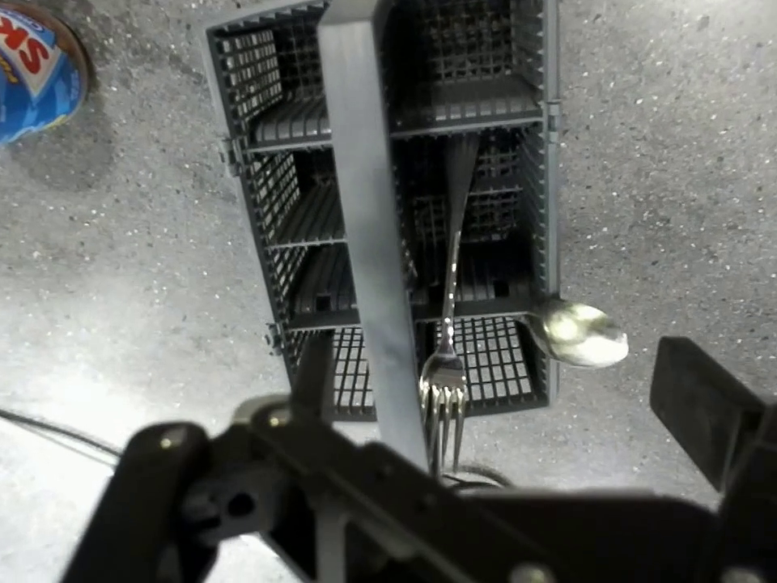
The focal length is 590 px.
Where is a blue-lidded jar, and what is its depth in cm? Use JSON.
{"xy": [19, 74], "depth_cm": 31.7}
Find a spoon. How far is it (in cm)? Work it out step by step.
Position in the image: (582, 333)
Opposite edges: (523, 324), (628, 344)
Span in pixels = √((628 − 523)² + (344 − 324)²) = 107 px
Physical span ≈ 5.5 cm
Depth = focal length × physical span / span in pixels = 590 × 5.5 / 107 = 30.3 cm
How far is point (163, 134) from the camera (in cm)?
40.3
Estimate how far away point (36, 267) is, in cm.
46.0
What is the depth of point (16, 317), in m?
0.483
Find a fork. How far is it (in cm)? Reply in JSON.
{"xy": [444, 373], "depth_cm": 29.3}
